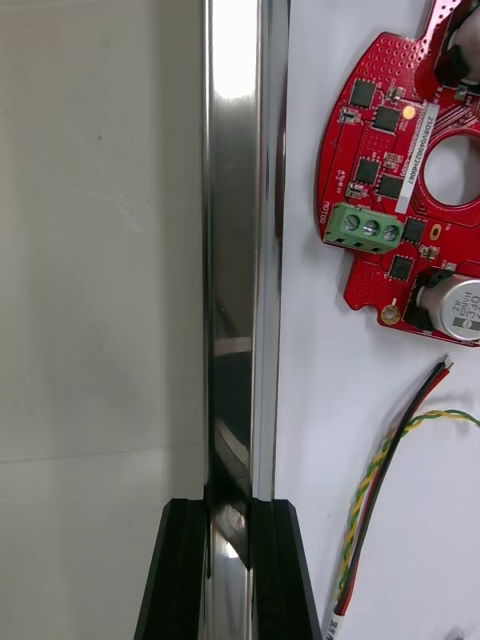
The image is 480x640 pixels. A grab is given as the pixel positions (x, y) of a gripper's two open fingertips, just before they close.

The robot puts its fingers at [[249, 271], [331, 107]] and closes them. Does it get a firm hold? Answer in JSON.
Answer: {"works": false, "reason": "misses"}

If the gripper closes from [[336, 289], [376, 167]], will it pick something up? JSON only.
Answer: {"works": true}

